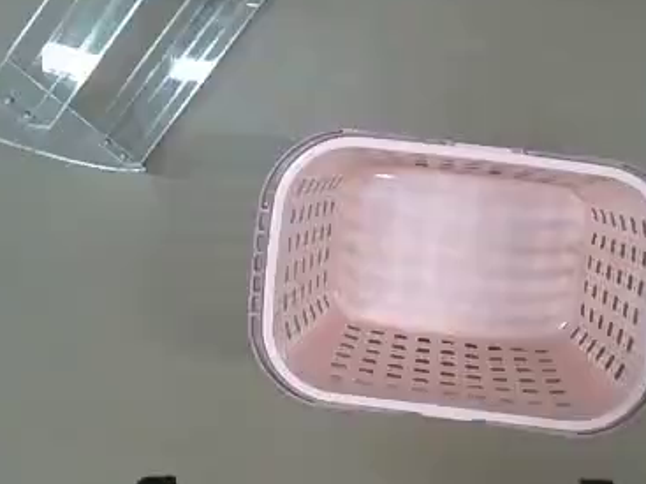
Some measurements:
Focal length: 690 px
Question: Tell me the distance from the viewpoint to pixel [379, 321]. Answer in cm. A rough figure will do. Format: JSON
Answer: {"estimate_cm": 65}

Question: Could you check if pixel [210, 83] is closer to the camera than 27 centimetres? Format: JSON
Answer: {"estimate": false}

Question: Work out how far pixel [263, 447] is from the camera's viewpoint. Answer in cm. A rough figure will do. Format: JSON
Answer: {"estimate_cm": 70}

